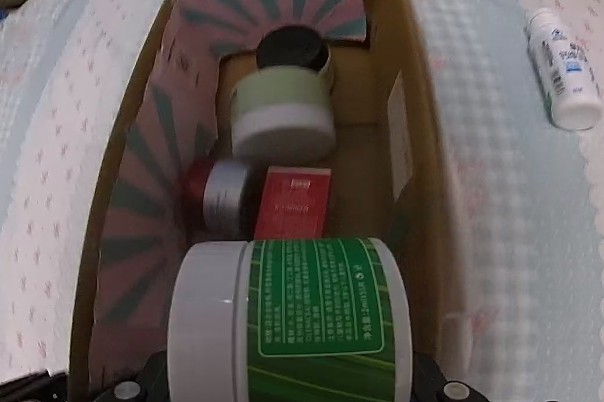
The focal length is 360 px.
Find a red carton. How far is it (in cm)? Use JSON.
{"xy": [294, 203], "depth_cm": 21.8}
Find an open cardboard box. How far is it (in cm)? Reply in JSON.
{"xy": [415, 159], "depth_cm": 15.5}
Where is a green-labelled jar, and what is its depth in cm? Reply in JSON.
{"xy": [317, 328], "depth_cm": 7.4}
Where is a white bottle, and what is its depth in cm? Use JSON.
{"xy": [561, 72], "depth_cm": 18.8}
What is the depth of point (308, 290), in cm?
8.0
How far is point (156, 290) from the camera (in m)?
0.214
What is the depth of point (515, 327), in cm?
19.4
